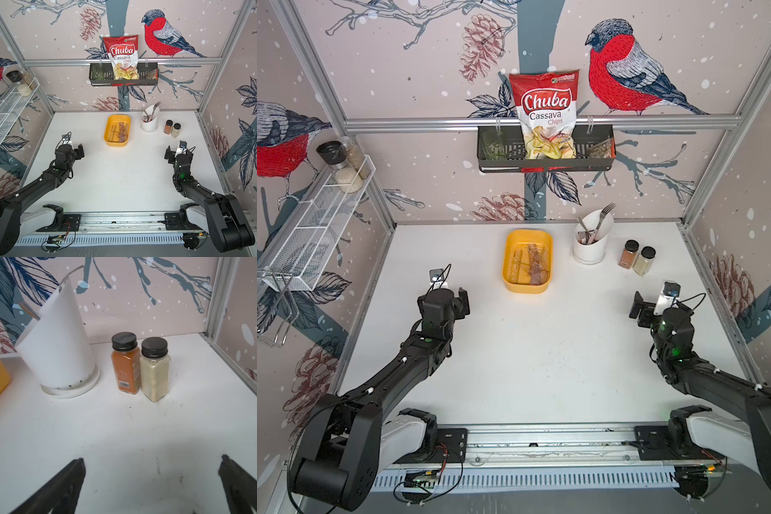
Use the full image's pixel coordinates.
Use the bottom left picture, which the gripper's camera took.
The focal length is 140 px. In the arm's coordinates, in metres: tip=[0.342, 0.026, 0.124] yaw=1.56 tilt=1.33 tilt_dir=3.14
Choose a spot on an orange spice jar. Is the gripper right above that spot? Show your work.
Orange spice jar: at (126, 365)
Spot straight below the gripper: (151, 510)
Gap right in the picture ≈ -0.046 m
Gap up in the picture ≈ 0.177 m
Picture right, in the arm's axes = (cos(yaw), sin(yaw)) = (cos(1.56), sin(1.56)) = (0.011, 1.000)
Picture up, in the arm's axes = (-sin(yaw), cos(yaw)) = (-1.000, 0.011)
Move = gap right × picture right + gap up × picture up = -0.046 × (0.011, 1.000) + 0.177 × (-1.000, 0.011) = (-0.178, -0.044) m
New position = tip + move = (0.342, 0.026) + (-0.178, -0.044) = (0.164, -0.018) m
Distance to move = √((-0.178)² + (-0.044)²) = 0.183 m
Lined up (within 0.02 m)? 0.183 ≥ 0.02, so no
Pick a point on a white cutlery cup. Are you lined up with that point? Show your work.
White cutlery cup: at (60, 351)
Spot straight below the gripper: (151, 510)
Gap right in the picture ≈ -0.158 m
Gap up in the picture ≈ 0.180 m
Picture right, in the arm's axes = (cos(yaw), sin(yaw)) = (cos(1.56), sin(1.56)) = (0.011, 1.000)
Picture up, in the arm's axes = (-sin(yaw), cos(yaw)) = (-1.000, 0.011)
Move = gap right × picture right + gap up × picture up = -0.158 × (0.011, 1.000) + 0.180 × (-1.000, 0.011) = (-0.182, -0.156) m
New position = tip + move = (0.342, 0.026) + (-0.182, -0.156) = (0.160, -0.130) m
Distance to move = √((-0.182)² + (-0.156)²) = 0.240 m
Lined up (within 0.02 m)? 0.240 ≥ 0.02, so no
